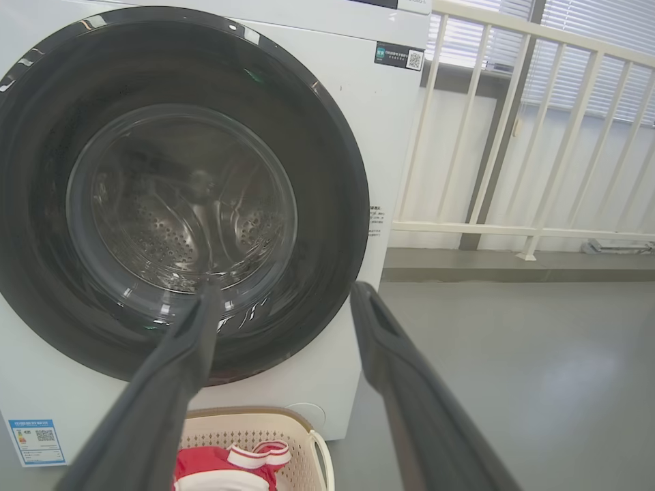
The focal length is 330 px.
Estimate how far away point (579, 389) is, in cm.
93.1
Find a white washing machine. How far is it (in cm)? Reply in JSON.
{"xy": [162, 138], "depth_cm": 42.5}
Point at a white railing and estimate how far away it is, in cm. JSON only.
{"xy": [604, 227], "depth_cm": 185.9}
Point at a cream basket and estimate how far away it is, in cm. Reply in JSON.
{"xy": [222, 427], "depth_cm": 58.6}
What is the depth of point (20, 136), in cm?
35.4
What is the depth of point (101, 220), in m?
0.475
